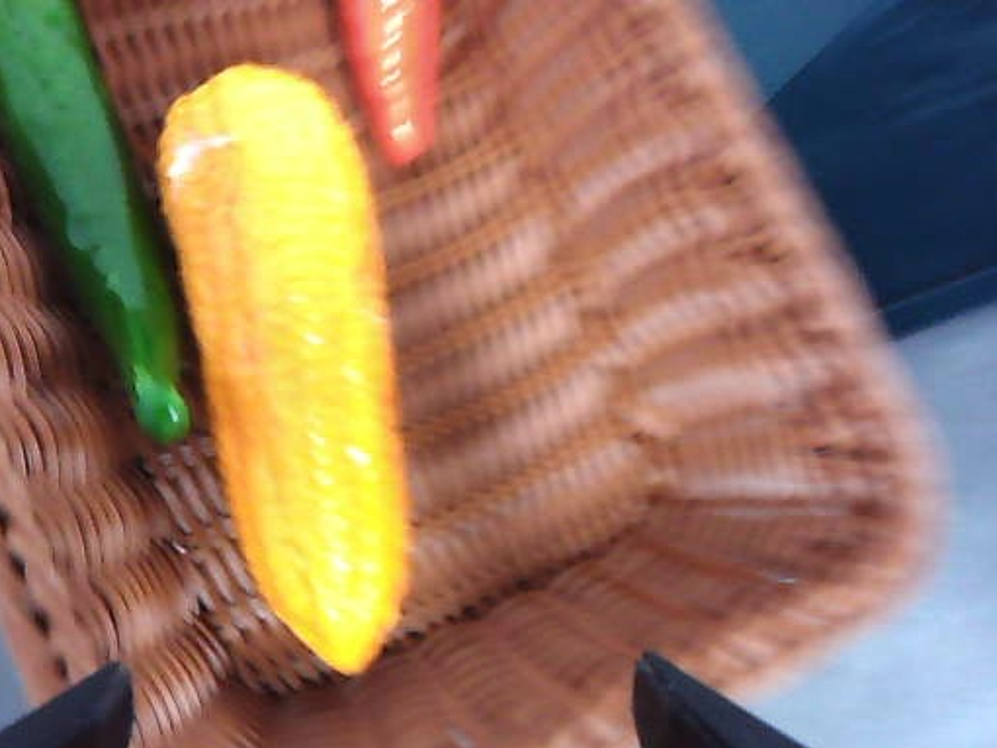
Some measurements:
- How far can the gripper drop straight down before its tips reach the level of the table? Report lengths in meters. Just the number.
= 0.119
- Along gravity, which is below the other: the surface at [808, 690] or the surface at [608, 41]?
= surface at [808, 690]
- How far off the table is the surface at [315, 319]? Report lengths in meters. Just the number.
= 0.057
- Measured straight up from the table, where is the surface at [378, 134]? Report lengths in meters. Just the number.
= 0.016
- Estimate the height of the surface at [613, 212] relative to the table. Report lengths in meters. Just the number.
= 0.027
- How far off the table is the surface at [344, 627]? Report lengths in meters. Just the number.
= 0.048
